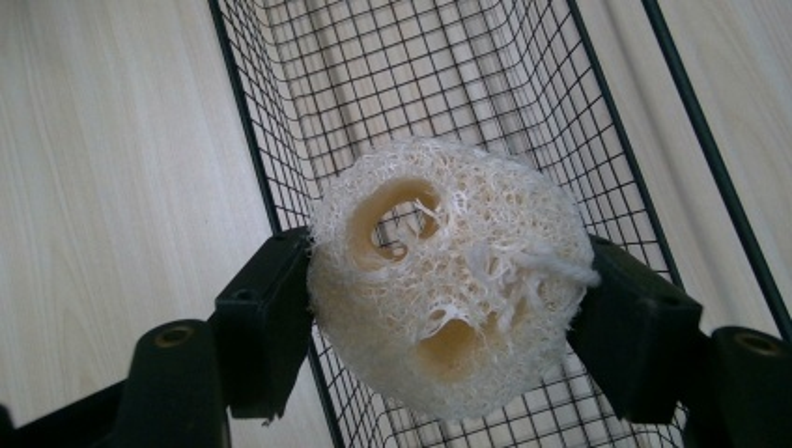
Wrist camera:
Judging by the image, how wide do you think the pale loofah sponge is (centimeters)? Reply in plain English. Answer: The pale loofah sponge: about 5.7 centimeters.
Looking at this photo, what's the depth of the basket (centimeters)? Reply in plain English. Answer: 25.3 centimeters or so.
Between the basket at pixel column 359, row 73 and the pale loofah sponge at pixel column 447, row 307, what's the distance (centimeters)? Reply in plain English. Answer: Around 20.8 centimeters, point to point.
